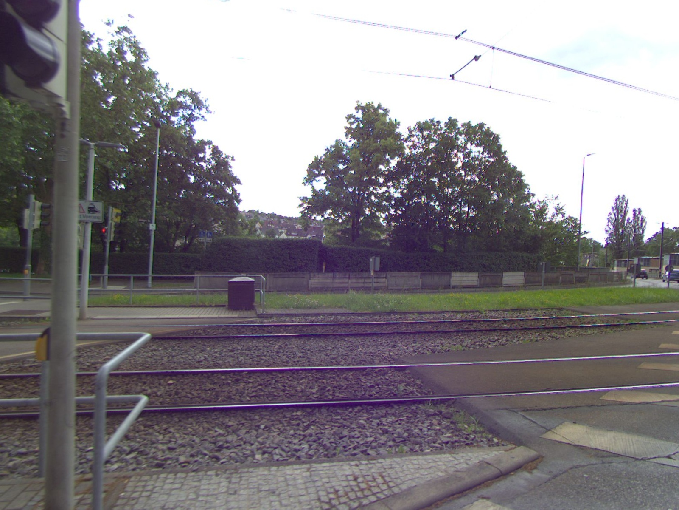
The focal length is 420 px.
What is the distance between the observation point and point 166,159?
24871 millimetres

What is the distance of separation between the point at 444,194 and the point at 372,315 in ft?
63.4

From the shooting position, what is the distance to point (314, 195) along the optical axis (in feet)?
84.8

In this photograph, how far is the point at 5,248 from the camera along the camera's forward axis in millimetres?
29119

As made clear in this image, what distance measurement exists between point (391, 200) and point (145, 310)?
1862cm

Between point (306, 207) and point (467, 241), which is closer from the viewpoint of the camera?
point (306, 207)

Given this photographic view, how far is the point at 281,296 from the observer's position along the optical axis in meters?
12.4

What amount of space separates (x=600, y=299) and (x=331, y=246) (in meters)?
14.6

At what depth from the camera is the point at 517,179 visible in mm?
26982

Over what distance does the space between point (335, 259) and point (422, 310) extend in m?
14.0

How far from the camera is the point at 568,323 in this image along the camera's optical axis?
10176 mm

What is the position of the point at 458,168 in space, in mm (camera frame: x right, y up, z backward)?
(7559, 5305, -26801)

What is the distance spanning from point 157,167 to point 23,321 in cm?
1751

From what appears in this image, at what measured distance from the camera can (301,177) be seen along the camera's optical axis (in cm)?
2848

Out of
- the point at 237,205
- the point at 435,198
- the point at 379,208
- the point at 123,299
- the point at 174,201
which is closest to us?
the point at 123,299

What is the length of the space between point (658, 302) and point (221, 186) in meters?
24.1

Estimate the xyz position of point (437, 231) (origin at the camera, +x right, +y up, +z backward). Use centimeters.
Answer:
(591, 135, -2545)

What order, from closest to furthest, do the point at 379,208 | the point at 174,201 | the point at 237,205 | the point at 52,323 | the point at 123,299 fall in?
the point at 52,323
the point at 123,299
the point at 174,201
the point at 237,205
the point at 379,208

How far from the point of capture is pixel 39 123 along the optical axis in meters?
2.19

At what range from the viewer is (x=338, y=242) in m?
25.7

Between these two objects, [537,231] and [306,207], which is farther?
[537,231]

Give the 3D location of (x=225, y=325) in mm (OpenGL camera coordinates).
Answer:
(-2435, -1449, -8861)

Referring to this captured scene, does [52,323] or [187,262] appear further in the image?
[187,262]
